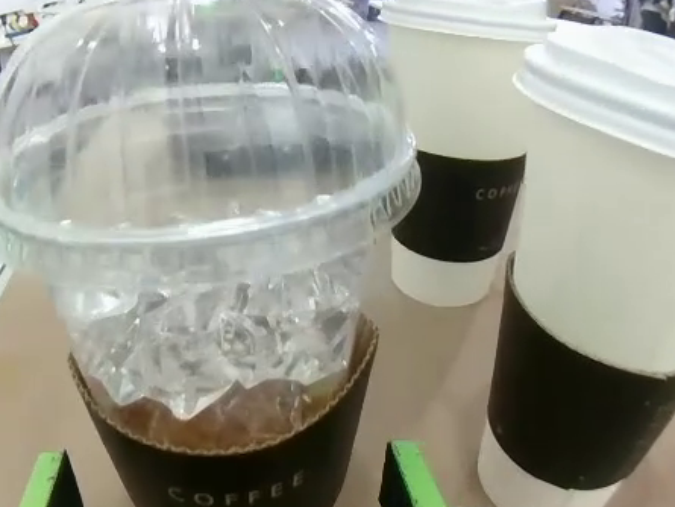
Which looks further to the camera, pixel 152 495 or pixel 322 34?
pixel 152 495

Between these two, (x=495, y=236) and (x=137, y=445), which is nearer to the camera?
(x=137, y=445)

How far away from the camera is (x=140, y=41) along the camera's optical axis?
82 millimetres

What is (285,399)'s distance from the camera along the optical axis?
0.111 meters

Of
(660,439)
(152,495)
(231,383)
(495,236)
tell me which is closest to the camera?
(231,383)

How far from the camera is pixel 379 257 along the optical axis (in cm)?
35.6

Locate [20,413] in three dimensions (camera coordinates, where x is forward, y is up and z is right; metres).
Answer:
(0.223, -0.075, -0.150)

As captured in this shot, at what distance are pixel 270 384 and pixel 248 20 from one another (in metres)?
0.068

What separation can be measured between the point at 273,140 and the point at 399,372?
7.80 inches

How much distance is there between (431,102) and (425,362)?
0.126 m

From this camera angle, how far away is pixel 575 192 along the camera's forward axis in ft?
0.414

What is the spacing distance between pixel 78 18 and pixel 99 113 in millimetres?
23

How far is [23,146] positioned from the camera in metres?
0.082

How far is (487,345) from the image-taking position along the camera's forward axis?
0.925 ft

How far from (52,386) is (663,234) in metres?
0.262

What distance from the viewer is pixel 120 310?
8.8 centimetres

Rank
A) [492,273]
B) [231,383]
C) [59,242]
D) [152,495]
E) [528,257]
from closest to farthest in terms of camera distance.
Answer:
1. [59,242]
2. [231,383]
3. [152,495]
4. [528,257]
5. [492,273]

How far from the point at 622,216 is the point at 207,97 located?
0.095 m

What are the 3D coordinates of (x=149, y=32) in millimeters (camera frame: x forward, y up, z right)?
(82, 37, -30)

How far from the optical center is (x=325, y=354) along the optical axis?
0.112 meters

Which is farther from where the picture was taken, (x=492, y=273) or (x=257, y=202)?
(x=492, y=273)

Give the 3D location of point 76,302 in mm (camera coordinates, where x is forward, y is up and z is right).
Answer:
(90, -8, -46)

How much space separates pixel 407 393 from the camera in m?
0.250
